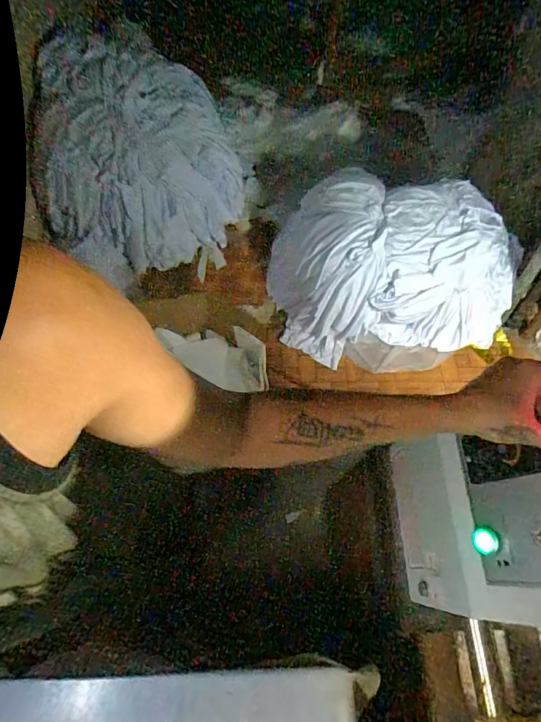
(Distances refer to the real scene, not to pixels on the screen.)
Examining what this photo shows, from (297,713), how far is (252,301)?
1.354 metres

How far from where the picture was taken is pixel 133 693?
1.749 ft

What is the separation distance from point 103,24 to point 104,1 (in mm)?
59

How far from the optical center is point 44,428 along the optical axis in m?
0.230

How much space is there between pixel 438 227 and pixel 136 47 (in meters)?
1.143

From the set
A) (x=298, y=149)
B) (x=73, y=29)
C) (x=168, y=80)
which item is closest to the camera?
(x=73, y=29)

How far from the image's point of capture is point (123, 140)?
4.553 feet

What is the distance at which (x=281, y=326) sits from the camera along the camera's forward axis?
1634 millimetres

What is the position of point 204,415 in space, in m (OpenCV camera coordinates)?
(-0.063, 0.052, 0.414)

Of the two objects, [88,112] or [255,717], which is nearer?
[255,717]

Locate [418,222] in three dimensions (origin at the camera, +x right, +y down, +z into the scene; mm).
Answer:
(483, -453, 1408)

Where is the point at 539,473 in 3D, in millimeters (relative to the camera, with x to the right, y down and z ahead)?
(281, 117, 450)

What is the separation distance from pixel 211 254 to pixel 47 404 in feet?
5.239

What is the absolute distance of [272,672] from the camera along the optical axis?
0.542 meters

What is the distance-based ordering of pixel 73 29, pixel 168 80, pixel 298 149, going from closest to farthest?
pixel 73 29 < pixel 168 80 < pixel 298 149

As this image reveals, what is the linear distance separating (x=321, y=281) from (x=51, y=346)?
134.5 centimetres

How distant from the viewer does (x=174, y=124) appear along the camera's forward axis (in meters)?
1.469

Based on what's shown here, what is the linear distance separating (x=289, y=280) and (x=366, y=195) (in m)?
0.402

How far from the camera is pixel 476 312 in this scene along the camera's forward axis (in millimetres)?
1557

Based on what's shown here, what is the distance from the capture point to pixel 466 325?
1582 mm

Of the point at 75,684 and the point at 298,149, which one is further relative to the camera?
the point at 298,149

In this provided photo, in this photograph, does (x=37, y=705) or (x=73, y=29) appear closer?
(x=37, y=705)

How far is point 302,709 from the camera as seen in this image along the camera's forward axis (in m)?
0.525
